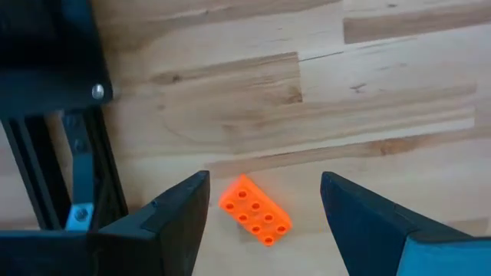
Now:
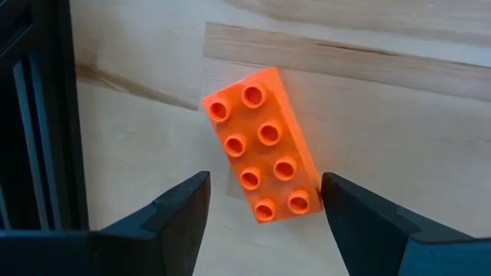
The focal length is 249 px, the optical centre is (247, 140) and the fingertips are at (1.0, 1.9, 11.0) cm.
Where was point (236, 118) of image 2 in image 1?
[238, 206]
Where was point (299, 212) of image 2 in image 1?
[282, 233]
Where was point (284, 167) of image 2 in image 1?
[267, 217]
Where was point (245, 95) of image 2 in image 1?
[238, 195]
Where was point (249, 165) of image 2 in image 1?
[253, 223]
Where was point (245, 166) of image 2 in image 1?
[251, 225]
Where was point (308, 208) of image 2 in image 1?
[286, 229]
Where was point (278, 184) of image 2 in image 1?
[268, 225]
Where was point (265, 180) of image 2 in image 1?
[262, 226]
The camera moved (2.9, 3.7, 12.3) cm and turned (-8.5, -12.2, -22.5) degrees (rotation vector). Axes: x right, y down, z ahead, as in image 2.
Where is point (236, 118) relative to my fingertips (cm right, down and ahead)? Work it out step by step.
Same point in image 1: (238, 206)
Lens distortion: small
With the camera's turn undone = (238, 206) rotated by (8.5, 12.2, 22.5) degrees = (273, 171)
Shift in y = 171 - 118 = 53 px
Pixels from centre = 171 - 140 = 31 px
Depth = (focal length * move down - pixels from centre * move ahead) / shift = (249 * 3.7 - 31 * 12.3) / 53 = (921.3 - 381.3) / 53 = 540 / 53 = 10.2 cm
Right of the camera = (x - centre x) * depth / focal length = (236 - 247) * 10.2 / 249 = -0.5 cm
Down from the camera = (y - centre y) * depth / focal length = (118 - 140) * 10.2 / 249 = -0.9 cm
Offset = (right, down, depth) - fingertips = (-0.5, -0.9, 10.2) - (1.0, 1.9, 11.0) = (-1.5, -2.8, -0.8) cm
Is that point where the fingertips would close? no
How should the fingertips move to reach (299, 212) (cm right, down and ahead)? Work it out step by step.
Same point in image 1: (282, 233)
Lens distortion: small
With the camera's turn undone = (282, 233) rotated by (8.5, 12.2, 22.5) degrees = (302, 213)
Shift in x = 302 - 299 = 3 px, too small to triangulate
Depth by eye: about 10.2 cm
Right of the camera = (x - centre x) * depth / focal length = (299 - 247) * 10.2 / 249 = 2.1 cm
Down from the camera = (y - centre y) * depth / focal length = (212 - 140) * 10.2 / 249 = 2.9 cm
Offset = (right, down, depth) - fingertips = (2.1, 2.9, 10.2) - (1.0, 1.9, 11.0) = (1.1, 1.0, -0.8) cm
Is that point where the fingertips would close? yes
